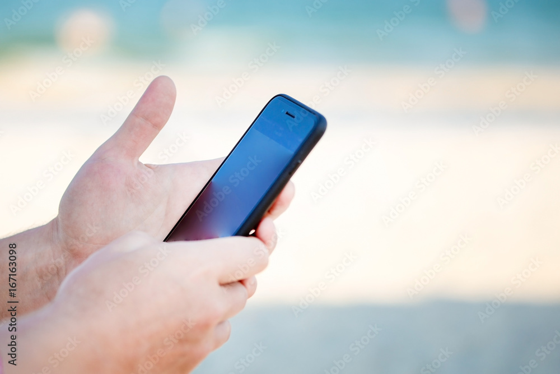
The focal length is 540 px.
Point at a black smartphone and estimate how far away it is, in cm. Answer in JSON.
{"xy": [252, 172], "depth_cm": 34.0}
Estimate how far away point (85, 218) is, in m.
0.362
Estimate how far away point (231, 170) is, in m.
0.347
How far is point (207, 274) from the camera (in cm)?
26.5
